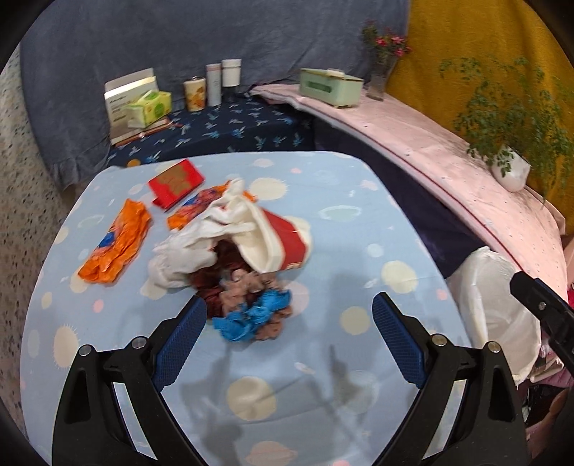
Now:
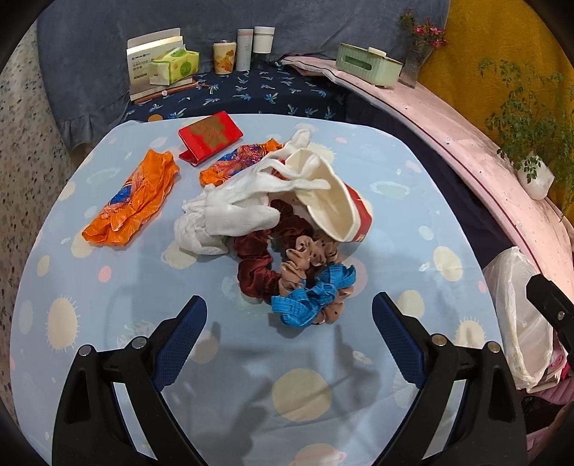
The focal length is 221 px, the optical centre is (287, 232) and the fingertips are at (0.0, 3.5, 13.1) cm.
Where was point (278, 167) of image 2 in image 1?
[215, 216]
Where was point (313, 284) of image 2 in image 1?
[250, 307]
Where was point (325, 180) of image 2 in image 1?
[252, 222]
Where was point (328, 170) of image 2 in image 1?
[252, 214]
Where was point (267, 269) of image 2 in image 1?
[216, 297]
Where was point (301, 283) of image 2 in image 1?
[239, 307]
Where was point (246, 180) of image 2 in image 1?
[196, 226]
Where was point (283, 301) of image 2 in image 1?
[221, 321]
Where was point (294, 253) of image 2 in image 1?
[230, 284]
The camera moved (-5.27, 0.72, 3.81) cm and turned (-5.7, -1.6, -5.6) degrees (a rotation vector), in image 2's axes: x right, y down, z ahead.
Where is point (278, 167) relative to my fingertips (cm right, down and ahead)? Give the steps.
Same point in image 1: (215, 216)
Lens distortion: small
Without the rotation = (215, 216) rotated by (5.7, 1.6, 5.6) degrees = (224, 187)
Parallax in x = 224 - 278 = -54 px
Pixels from centre = 224 - 287 = -63 px
Depth = (focal length × move right - pixels from centre × move ahead) / parallax = (221 × (-5.27) - (-63) × 3.81) / (-54) = (-1164.67 - (-240.03)) / (-54) = -924.64 / (-54) = 17.1 cm
Right of the camera ≈ -0.7 cm
Down from the camera ≈ -5.2 cm
From the fingertips = (right, down, depth) - fingertips = (-0.7, -5.2, 17.1) - (0.0, 3.5, 13.1) = (-0.7, -8.7, 4.0) cm
Is that point where the fingertips would close? no
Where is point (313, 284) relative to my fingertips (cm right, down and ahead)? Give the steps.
Same point in image 1: (250, 307)
Lens distortion: small
Without the rotation = (250, 307) rotated by (5.7, 1.6, 5.6) degrees = (251, 279)
Parallax in x = 251 - 313 = -62 px
Pixels from centre = 251 - 287 = -36 px
Depth = (focal length × move right - pixels from centre × move ahead) / parallax = (221 × (-5.27) - (-36) × 3.81) / (-62) = (-1164.67 - (-137.16)) / (-62) = -1027.51 / (-62) = 16.6 cm
Right of the camera = (x - centre x) × depth / focal length = (313 - 287) × 16.6 / 221 = 2.0 cm
Down from the camera = (y - centre y) × depth / focal length = (284 - 232) × 16.6 / 221 = 3.9 cm
From the fingertips = (right, down, depth) - fingertips = (2.0, 3.9, 16.6) - (0.0, 3.5, 13.1) = (2.0, 0.4, 3.5) cm
Is that point where the fingertips would close? no
